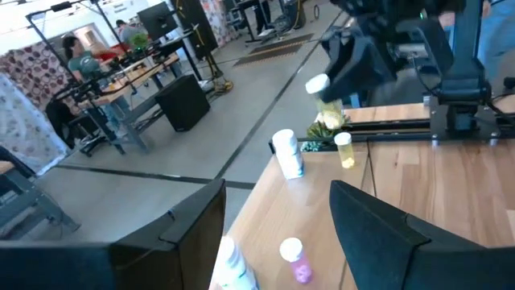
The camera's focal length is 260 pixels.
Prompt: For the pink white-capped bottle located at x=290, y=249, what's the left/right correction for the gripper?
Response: right: 1.0 inches

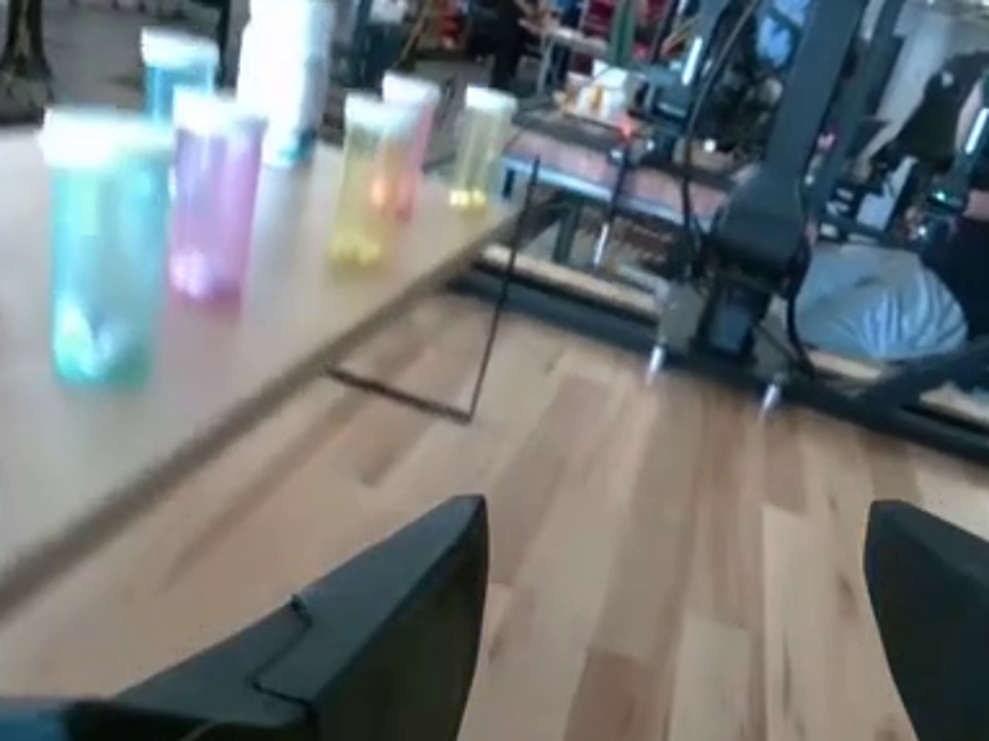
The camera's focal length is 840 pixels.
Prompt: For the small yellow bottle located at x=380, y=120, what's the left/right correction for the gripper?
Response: left: 3.9 inches

